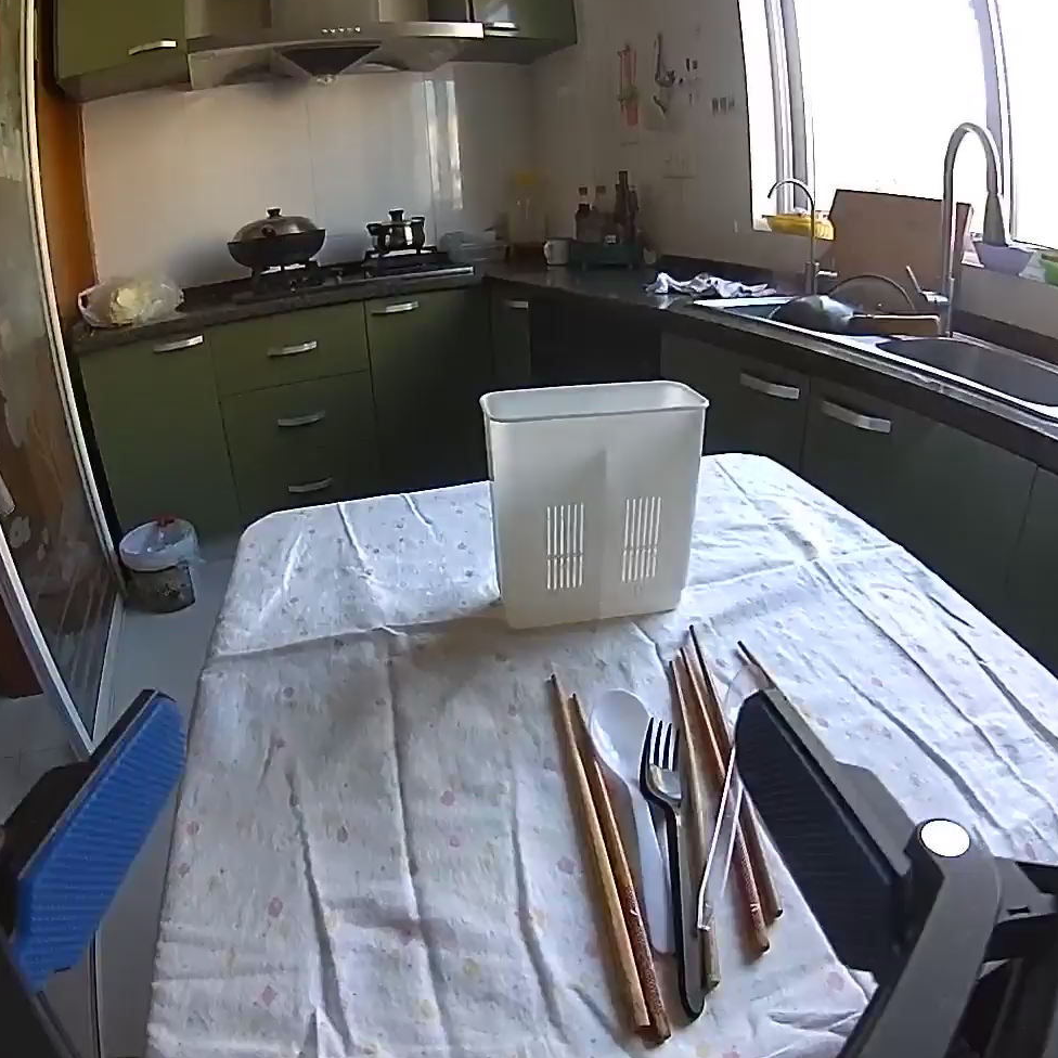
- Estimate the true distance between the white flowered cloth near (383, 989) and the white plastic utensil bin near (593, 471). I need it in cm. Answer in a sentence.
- The estimated distance from the white plastic utensil bin near (593, 471) to the white flowered cloth near (383, 989) is 31.5 cm.
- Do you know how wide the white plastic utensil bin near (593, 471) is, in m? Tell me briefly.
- The white plastic utensil bin near (593, 471) measures 0.137 m across.
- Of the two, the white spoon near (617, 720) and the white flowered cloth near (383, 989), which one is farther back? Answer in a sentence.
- In terms of distance to the camera, between the white spoon near (617, 720) and the white flowered cloth near (383, 989) the larger belongs to the white spoon.
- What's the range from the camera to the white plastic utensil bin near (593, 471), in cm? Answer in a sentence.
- From where the picture was taken, the white plastic utensil bin near (593, 471) is about 41.3 cm away.
